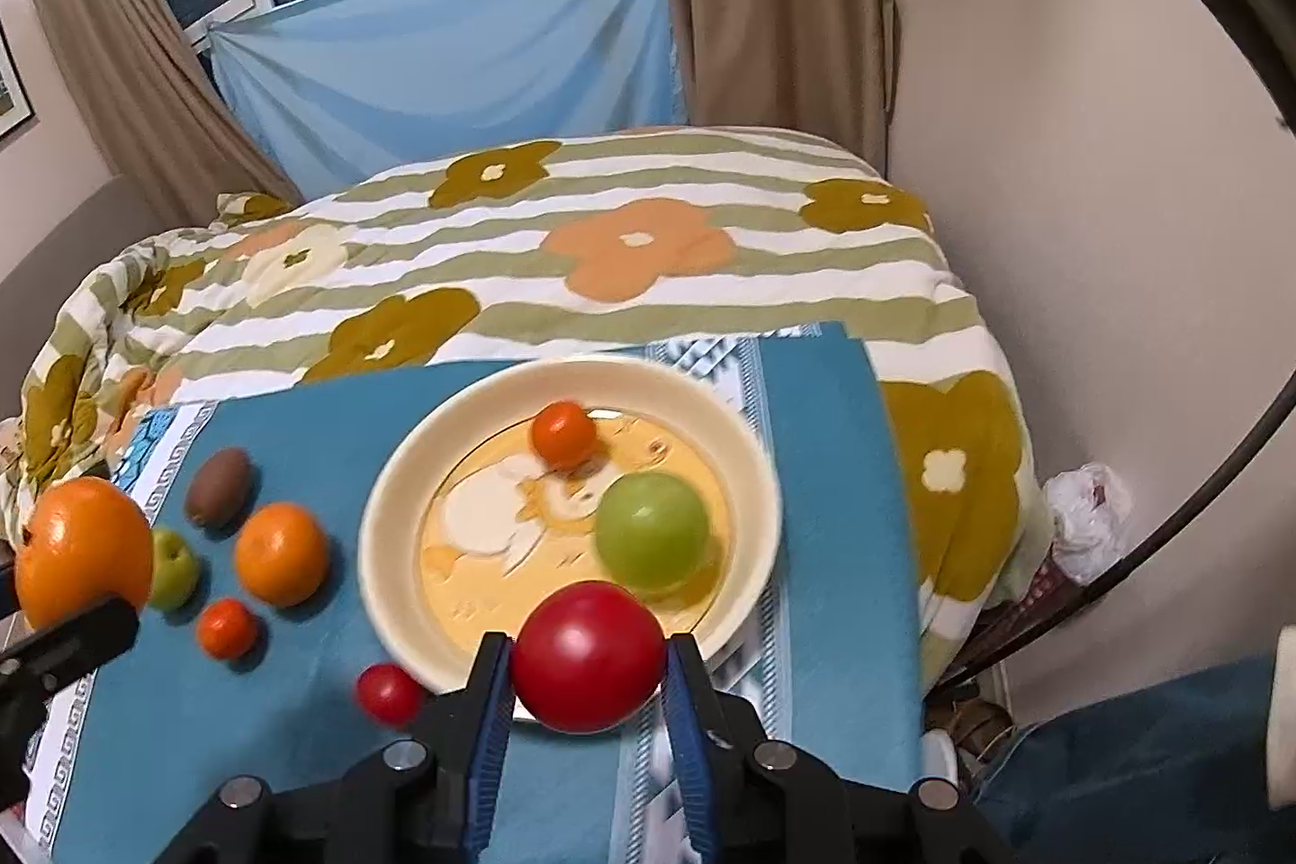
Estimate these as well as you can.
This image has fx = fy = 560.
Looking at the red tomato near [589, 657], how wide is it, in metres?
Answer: Looks like 0.032 metres.
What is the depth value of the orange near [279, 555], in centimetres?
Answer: Its depth is about 25.7 centimetres.
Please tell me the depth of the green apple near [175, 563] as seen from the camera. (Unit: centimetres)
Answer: The green apple near [175, 563] sits about 27.9 centimetres away.
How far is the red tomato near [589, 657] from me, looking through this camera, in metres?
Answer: Depth: 0.105 metres.
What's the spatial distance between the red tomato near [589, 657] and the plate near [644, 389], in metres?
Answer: About 0.218 metres, straight-line.
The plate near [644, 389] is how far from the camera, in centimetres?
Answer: It's 29.8 centimetres away.
